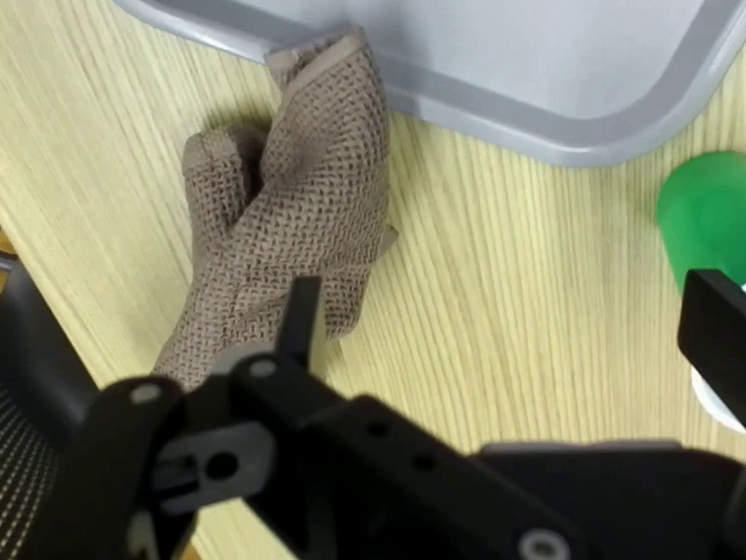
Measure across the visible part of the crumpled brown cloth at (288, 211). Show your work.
Real size: about 10.3 cm
Opposite edges: (186, 197), (390, 225)
Size in the image = sqrt((390 - 186)^2 + (225 - 197)^2) = 206 px
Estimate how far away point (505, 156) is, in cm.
34.6
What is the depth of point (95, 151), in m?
0.363
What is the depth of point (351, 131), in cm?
28.6
